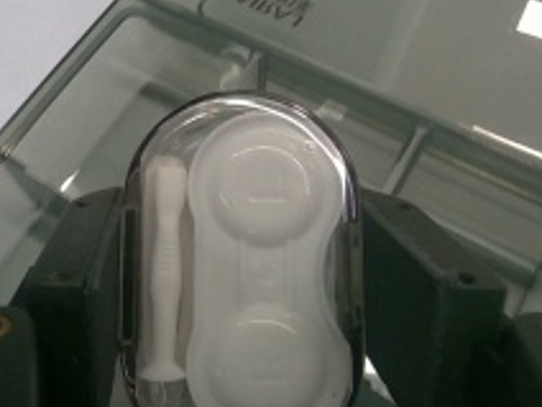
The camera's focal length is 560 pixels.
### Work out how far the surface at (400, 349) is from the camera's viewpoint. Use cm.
About 8.2 cm.

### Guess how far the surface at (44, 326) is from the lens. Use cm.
Roughly 6.7 cm from the viewpoint.

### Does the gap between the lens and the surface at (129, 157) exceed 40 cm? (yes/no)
no

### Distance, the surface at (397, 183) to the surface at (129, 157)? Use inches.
approx 3.6 in

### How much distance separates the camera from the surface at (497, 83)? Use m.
Around 0.205 m.

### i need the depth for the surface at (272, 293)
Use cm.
Depth: 8.5 cm.

